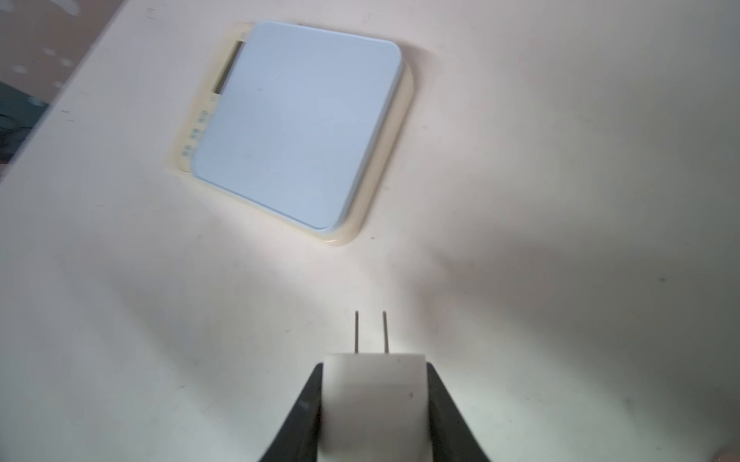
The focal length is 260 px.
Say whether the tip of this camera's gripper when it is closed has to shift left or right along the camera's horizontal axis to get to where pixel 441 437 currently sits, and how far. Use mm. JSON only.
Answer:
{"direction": "right", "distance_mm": 16}

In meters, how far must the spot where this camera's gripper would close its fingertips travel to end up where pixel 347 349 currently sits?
0.088

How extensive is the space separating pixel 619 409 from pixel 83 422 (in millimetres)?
389

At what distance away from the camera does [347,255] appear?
18.8 centimetres

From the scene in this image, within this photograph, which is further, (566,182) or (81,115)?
(81,115)

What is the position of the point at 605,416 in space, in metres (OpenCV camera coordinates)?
(0.126, 0.095, 0.139)

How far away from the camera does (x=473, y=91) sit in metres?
0.188

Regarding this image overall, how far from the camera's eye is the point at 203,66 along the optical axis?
0.257 meters

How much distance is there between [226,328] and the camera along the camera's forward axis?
20.1 cm

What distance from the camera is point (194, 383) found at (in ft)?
0.657

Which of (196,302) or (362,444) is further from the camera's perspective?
(196,302)

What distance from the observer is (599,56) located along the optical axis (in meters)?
0.172

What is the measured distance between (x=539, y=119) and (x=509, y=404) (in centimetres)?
16.8

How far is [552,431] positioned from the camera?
14.4 cm

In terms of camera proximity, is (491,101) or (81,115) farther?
(81,115)

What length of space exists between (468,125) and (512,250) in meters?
0.086

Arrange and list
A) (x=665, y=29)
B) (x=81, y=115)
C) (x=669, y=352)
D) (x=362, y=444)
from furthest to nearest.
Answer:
(x=81, y=115)
(x=665, y=29)
(x=669, y=352)
(x=362, y=444)

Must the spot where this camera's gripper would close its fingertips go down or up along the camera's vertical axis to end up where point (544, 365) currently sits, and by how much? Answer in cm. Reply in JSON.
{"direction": "down", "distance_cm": 2.3}

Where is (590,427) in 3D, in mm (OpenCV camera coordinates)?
(118, 101, 140)

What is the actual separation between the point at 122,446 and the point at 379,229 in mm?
261

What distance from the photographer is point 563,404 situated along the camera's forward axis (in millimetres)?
144

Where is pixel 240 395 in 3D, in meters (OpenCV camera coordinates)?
(-0.096, 0.114, 0.190)

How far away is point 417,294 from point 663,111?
0.600 ft

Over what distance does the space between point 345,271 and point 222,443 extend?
146 millimetres

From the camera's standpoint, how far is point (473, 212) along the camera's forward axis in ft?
0.569

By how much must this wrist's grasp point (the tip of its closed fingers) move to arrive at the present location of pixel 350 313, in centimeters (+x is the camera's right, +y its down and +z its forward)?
(-1.5, 0.4, 8.5)

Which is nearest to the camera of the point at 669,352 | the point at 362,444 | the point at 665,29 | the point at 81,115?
the point at 362,444
